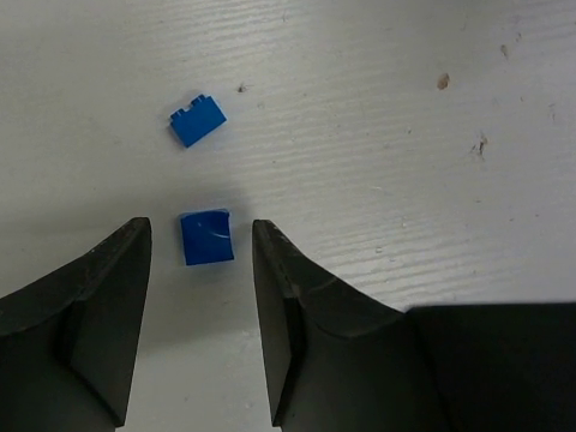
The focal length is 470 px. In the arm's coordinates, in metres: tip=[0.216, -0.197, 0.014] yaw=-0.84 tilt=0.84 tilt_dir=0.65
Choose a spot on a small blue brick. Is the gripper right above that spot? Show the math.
Small blue brick: at (208, 239)
Where the gripper would land: (206, 226)
Error right in the picture ≈ 0.000 m
Error up in the picture ≈ -0.004 m
Picture right, in the arm's axes = (cos(yaw), sin(yaw)) = (cos(-0.84), sin(-0.84)) = (0.667, -0.745)
Picture up, in the arm's axes = (-sin(yaw), cos(yaw)) = (0.745, 0.667)
Move = error right × picture right + error up × picture up = 0.000 × (0.667, -0.745) + (-0.004) × (0.745, 0.667) = (-0.003, -0.003) m
Goal = tip + move = (0.216, -0.197) + (-0.003, -0.003) = (0.213, -0.200) m
Length of the move = √((-0.003)² + (-0.003)²) = 0.004 m
Lined up (within 0.02 m)? 0.004 < 0.02, so yes
